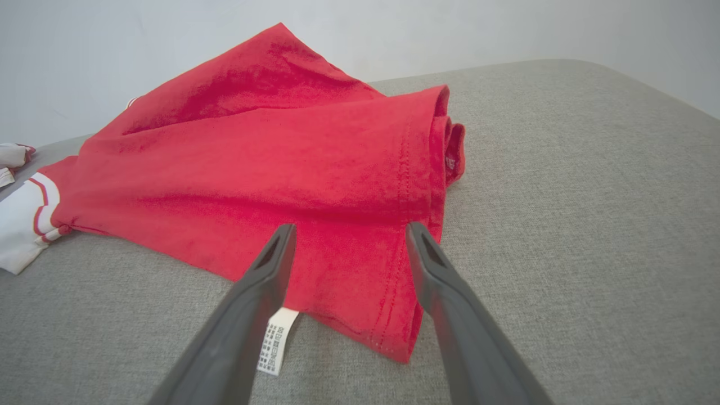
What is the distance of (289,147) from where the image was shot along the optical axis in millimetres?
215

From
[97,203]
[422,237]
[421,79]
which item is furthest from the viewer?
[421,79]

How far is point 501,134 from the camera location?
236 millimetres

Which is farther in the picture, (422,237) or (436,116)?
(436,116)

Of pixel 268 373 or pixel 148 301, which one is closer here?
pixel 268 373

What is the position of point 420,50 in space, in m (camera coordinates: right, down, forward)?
(0.114, -0.330, 0.513)

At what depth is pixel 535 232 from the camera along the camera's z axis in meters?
0.164

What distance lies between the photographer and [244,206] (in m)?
0.196

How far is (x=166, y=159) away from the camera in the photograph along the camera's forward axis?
0.825ft

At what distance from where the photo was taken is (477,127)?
0.817ft

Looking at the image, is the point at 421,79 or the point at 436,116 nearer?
the point at 436,116

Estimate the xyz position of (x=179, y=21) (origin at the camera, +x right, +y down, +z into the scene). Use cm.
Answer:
(-33.3, -37.7, 48.9)

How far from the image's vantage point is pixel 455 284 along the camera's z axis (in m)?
0.080

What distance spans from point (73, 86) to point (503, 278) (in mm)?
885

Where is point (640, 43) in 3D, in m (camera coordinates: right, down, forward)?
(0.526, -0.341, 0.478)

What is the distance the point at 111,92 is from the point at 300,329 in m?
0.751

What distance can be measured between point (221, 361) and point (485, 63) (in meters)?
0.637

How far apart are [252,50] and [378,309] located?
0.251m

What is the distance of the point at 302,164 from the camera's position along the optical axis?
19.4 centimetres

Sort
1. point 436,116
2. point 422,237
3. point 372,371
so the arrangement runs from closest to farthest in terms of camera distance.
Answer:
point 422,237
point 372,371
point 436,116

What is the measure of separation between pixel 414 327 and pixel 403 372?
2.2 centimetres

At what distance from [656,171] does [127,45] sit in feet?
2.644

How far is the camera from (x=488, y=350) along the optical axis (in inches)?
2.47
